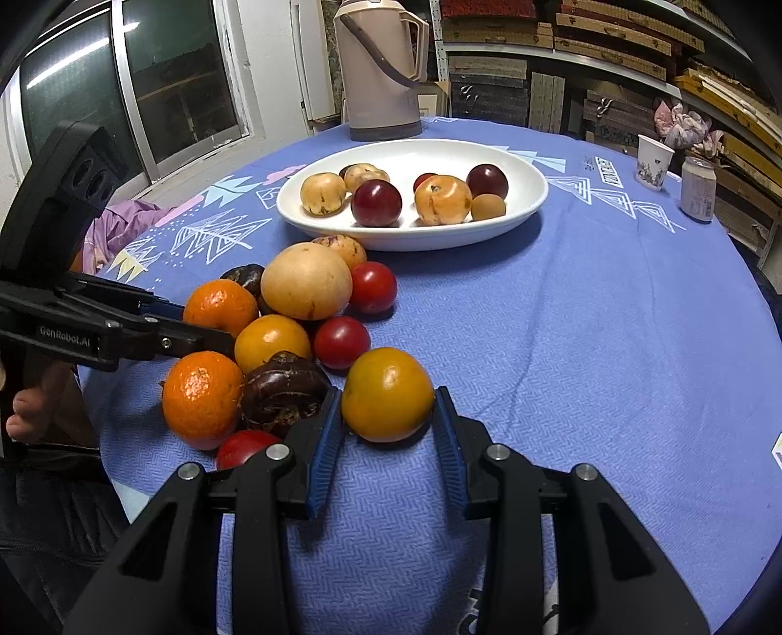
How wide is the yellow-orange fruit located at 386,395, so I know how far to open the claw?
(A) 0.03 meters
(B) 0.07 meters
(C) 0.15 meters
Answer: A
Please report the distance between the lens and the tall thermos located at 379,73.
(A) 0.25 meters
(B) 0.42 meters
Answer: B
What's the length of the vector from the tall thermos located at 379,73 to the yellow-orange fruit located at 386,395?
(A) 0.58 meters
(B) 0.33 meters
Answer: A
